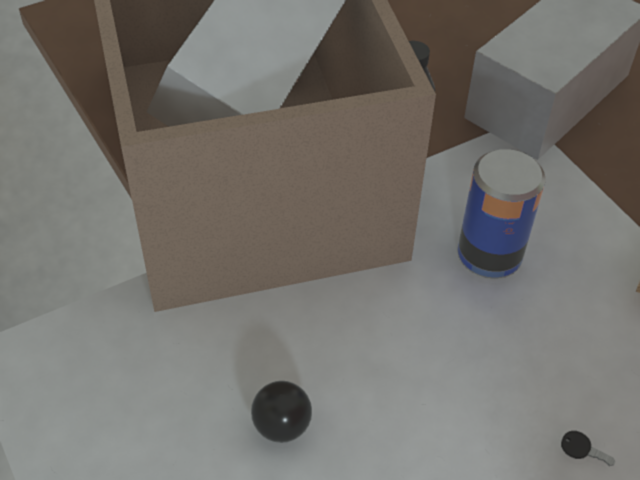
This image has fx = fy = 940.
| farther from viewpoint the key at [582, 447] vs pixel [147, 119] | pixel [147, 119] |
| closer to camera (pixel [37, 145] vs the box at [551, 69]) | box at [551, 69] |
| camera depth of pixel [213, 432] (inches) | 32 |
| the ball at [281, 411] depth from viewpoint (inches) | 31 |
